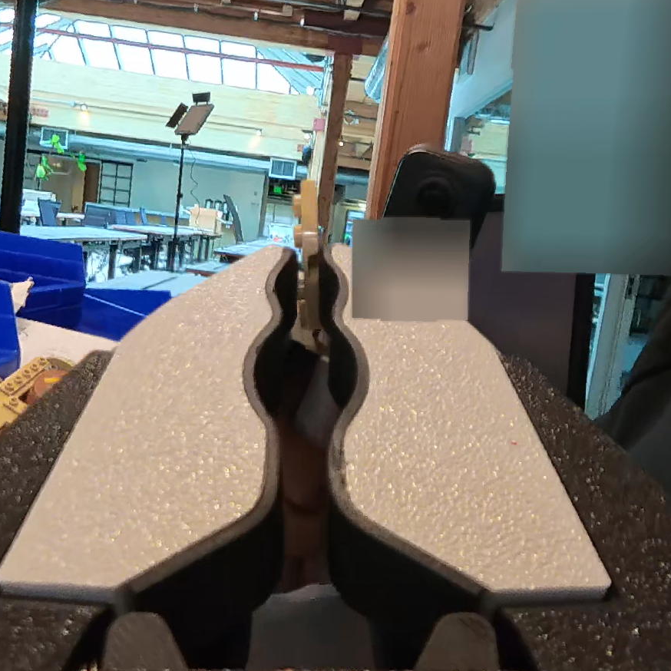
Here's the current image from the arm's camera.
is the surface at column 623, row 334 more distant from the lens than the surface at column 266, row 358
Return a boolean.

true

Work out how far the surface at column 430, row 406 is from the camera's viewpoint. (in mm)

86

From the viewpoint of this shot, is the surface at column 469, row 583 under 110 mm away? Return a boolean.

true

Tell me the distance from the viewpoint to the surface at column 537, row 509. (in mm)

73

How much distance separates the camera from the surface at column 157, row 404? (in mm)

84

